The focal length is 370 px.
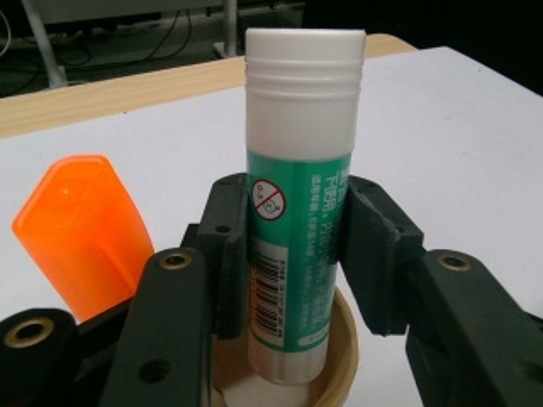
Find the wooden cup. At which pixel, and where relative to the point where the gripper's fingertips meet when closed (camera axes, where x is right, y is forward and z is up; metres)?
(336, 375), offset (0.011, -0.007, -0.043)

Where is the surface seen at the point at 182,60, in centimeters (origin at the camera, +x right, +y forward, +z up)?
(-40.8, 167.8, 65.6)

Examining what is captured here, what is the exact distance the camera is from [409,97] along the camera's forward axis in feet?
1.178

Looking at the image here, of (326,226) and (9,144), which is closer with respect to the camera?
(326,226)

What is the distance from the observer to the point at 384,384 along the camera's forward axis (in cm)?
17.5

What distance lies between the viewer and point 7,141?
273 millimetres

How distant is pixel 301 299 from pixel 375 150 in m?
0.228

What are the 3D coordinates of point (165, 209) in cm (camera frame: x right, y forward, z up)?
(-6.9, 23.8, -0.4)

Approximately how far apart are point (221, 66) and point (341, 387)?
38.4cm

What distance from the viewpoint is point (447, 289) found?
0.063 meters

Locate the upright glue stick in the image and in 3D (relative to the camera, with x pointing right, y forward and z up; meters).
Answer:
[299,178], at (0.006, 0.085, 0.006)

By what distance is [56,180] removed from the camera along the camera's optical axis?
7.3 cm

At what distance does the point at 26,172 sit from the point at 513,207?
13.61 inches

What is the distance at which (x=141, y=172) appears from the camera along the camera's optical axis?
26.0cm

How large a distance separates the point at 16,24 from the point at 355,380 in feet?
6.524

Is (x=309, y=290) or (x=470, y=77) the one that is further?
(x=470, y=77)

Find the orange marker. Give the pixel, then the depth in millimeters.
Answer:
(82, 229), 67 millimeters

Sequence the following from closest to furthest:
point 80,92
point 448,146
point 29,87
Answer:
1. point 448,146
2. point 80,92
3. point 29,87

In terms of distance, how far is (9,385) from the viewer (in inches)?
1.87

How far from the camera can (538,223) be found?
0.257 m
